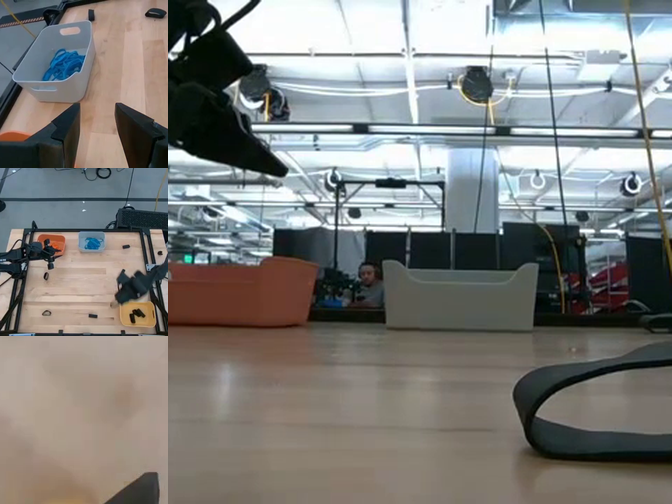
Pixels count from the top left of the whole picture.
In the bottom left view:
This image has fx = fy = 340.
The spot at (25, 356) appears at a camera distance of 26.0 centimeters.
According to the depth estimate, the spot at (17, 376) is 26.2 centimeters from the camera.
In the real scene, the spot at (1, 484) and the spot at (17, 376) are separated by 8.1 centimeters, point to point.
